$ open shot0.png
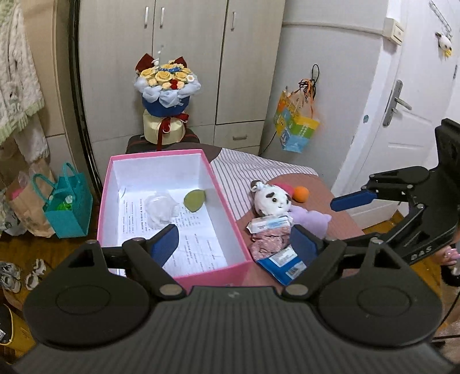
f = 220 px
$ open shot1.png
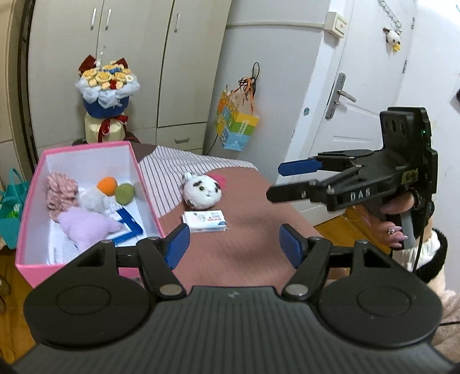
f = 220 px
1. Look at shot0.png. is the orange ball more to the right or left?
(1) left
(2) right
2
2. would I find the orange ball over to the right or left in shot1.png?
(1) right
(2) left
2
